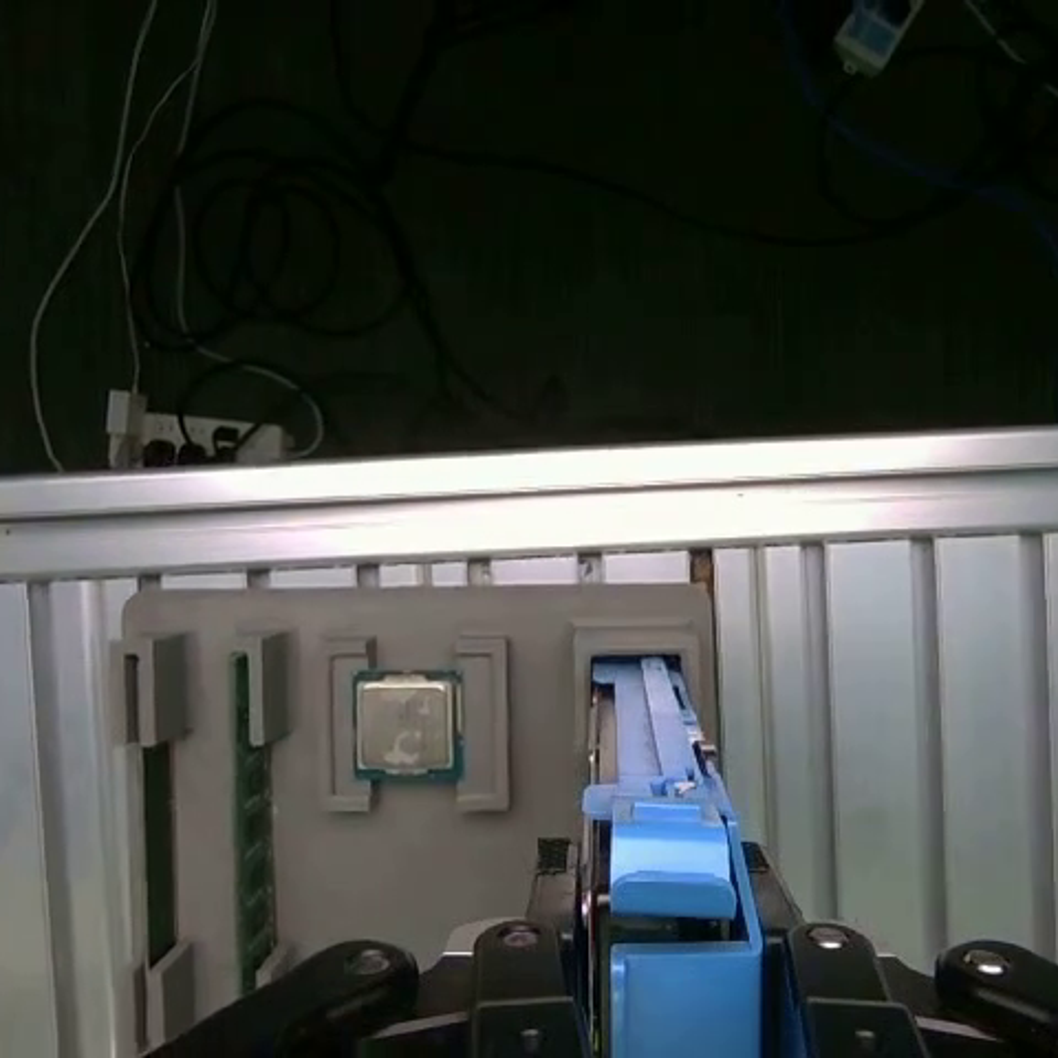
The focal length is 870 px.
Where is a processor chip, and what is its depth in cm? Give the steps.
Position in the image: (406, 724)
Opposite edges: (353, 726), (459, 726)
Size in pixels = 459 - 353 = 106 px
Real size ~ 3.6 cm
Distance from the camera = focal length * real size / size in pixels = 870 * 3.6 / 106 = 29.5 cm
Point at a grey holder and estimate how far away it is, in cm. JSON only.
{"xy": [532, 620], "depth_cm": 30.8}
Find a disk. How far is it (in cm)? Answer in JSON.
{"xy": [651, 730], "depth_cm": 18.9}
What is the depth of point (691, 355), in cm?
115.2
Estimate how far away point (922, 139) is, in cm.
115.0
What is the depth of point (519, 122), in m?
1.14
